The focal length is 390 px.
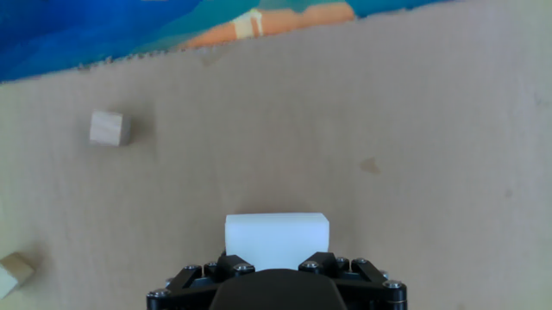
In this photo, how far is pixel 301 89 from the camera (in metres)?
0.288

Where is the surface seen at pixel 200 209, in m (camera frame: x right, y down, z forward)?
(-0.059, 0.037, 0.290)

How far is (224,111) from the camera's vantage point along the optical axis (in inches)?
11.26

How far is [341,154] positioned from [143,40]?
167 mm

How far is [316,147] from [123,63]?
15.3 centimetres

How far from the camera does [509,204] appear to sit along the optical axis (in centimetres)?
30.3

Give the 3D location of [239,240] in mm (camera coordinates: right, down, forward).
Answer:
(-21, 43, 207)

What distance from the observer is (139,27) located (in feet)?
0.924

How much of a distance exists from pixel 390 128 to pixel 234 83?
0.398 ft

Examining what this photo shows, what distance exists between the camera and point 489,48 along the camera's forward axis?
0.294 meters

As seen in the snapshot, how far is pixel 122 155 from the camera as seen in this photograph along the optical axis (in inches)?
11.20

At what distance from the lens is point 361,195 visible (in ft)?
0.971

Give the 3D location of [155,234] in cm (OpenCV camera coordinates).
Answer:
(-9.2, 5.5, 29.0)

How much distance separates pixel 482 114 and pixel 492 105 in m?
0.010

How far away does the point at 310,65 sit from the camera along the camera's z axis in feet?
0.943

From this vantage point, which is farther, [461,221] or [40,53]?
[461,221]

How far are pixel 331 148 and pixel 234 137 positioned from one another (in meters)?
0.073

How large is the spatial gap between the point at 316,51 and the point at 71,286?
0.251 m

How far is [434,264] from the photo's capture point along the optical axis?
0.996 ft
